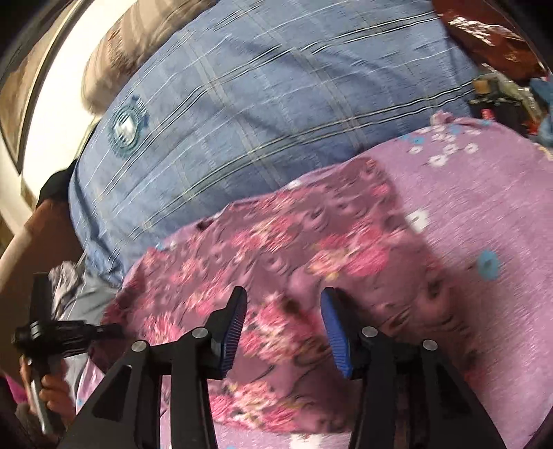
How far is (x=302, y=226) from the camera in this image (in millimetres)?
205

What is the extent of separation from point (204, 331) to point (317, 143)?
0.914 feet

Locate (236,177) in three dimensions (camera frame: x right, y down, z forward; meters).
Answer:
(-0.067, -0.092, 0.328)

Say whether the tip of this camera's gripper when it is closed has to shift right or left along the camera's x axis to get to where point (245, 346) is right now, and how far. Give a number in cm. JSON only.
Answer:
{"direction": "left", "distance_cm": 2.5}

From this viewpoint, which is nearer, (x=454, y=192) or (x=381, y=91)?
(x=454, y=192)

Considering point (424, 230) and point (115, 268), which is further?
point (115, 268)

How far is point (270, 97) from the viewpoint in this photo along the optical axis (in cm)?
26.4

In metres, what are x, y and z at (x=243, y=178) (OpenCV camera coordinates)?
(-0.055, -0.090, 0.326)

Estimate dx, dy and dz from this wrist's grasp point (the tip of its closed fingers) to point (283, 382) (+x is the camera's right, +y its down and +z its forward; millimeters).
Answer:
(2, 52, -24)

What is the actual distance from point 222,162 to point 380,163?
0.23 metres

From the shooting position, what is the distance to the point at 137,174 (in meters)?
0.36

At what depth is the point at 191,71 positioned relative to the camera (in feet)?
0.85

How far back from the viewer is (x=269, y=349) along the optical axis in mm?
128

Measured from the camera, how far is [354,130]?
259 millimetres

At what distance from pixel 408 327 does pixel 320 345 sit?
0.172 ft

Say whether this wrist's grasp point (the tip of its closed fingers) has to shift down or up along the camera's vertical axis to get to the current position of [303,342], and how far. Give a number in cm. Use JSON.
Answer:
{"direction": "down", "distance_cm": 3.0}

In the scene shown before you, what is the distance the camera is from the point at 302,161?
0.30 metres

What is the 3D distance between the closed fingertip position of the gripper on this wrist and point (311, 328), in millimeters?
31

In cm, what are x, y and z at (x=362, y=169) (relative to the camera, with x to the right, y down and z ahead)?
(9.6, -7.5, 22.2)

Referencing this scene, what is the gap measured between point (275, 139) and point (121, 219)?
1.327 ft

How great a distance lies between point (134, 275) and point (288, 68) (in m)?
0.48

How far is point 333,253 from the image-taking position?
0.16 meters

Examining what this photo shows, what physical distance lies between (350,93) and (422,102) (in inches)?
4.38

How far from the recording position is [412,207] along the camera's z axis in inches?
5.58

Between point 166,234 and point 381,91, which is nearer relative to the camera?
point 381,91

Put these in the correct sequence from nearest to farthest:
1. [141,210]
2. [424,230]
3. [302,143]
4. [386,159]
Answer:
[424,230] < [386,159] < [302,143] < [141,210]

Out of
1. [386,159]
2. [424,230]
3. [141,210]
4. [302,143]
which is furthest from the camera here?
[141,210]
